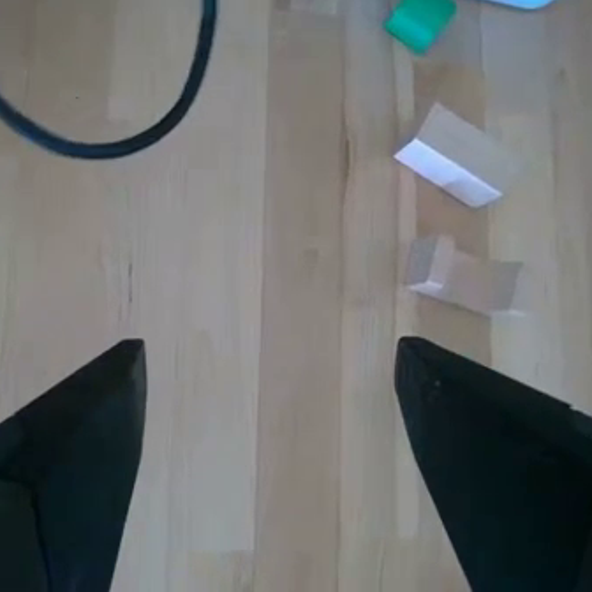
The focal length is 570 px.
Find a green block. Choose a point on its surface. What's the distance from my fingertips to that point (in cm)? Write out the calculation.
Where the fingertips would meet: pixel (269, 367), depth: about 10.9 cm
Green block: pixel (418, 14), depth: about 35.1 cm
Ahead = object depth - fingertip depth = 35.1 - 10.9 = 24.2 cm
Right of the fingertips: about 11.6 cm
Down from the fingertips: about -17.8 cm
Total distance = sqrt(ahead^2 + right^2 + down^2) = sqrt(24.2^2 + 11.6^2 + (-17.8)^2) = 32.2 cm
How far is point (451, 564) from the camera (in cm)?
32.1
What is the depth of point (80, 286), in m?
0.316
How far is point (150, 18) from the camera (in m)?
0.345
